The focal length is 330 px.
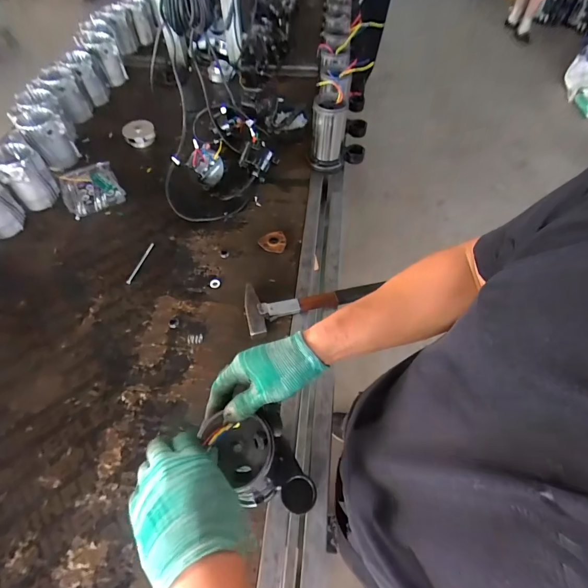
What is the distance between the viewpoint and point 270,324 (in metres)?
0.712

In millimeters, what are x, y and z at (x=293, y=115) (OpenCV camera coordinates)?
(-2, -563, 1055)

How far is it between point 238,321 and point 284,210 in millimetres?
348

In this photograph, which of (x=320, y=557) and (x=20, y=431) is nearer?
(x=320, y=557)

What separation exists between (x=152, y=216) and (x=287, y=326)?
49.6cm

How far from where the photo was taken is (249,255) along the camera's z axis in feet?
2.651

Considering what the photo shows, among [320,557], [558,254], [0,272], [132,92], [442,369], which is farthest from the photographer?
[132,92]

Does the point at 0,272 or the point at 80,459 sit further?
the point at 0,272

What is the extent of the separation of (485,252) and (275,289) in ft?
1.576

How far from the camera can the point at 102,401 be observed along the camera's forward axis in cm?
63.0

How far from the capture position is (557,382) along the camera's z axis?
0.616 ft

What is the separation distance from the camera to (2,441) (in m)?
0.595

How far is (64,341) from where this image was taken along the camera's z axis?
0.701m

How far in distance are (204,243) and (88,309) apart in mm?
297

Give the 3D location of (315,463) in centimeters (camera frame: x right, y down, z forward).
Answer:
(3.6, 28.9, 56.9)

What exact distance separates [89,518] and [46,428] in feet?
0.601

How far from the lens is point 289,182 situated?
96.9 centimetres

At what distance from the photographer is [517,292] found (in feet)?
0.781

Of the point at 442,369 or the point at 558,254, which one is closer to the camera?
the point at 558,254

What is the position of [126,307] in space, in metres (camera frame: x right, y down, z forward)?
(-0.374, 0.030, 0.752)

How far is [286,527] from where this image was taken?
0.533 meters

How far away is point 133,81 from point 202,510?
1.553 metres

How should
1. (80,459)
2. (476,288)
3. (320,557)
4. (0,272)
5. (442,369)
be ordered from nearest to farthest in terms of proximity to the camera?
(442,369) → (476,288) → (320,557) → (80,459) → (0,272)
